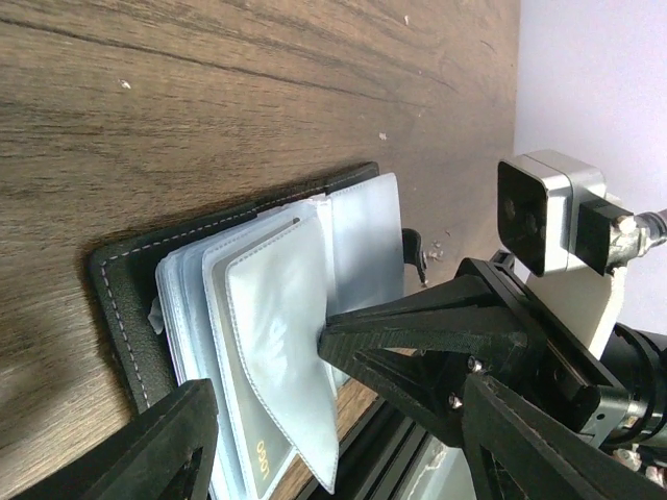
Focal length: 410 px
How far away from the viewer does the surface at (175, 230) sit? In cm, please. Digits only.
11.5

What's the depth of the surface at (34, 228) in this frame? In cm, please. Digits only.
8.7

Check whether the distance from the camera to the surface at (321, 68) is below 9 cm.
no

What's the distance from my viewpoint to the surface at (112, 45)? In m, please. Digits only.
0.097

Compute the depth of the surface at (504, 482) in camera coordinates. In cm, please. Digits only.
7.9

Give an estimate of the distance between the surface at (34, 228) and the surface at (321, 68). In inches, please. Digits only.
5.0

